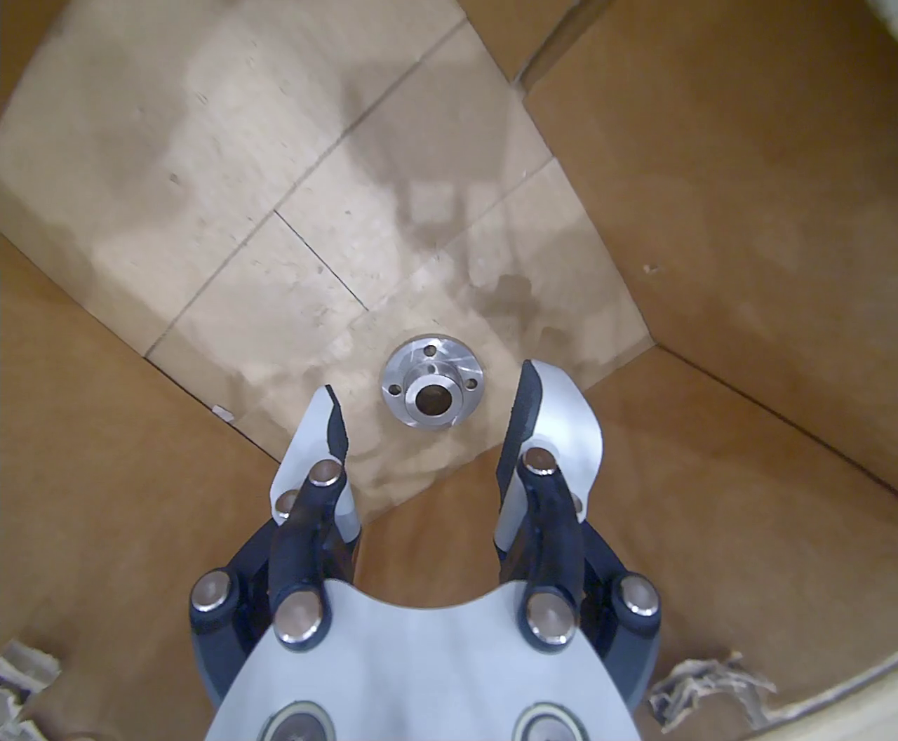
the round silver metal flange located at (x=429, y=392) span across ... 5.8cm
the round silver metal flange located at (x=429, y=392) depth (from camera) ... 19.3cm
